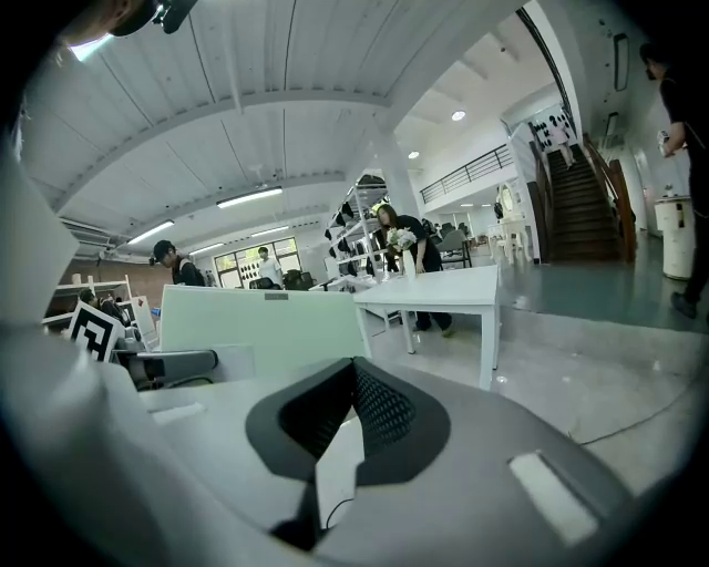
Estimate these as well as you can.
Checking: how far is the white table at <443, 291> from my camera right now? Answer in a sentence.
I'd say 71 cm.
What's the depth to the board at <260, 327>? Tell me briefly.
Maybe 23 cm.
Which is at less depth: pixel <397, 338> or pixel <331, 230>? Answer in a sentence.
Pixel <397, 338> sits closer.
How far is pixel <504, 228> from where the picture was taken? Tell me briefly.
Close to 227 cm.
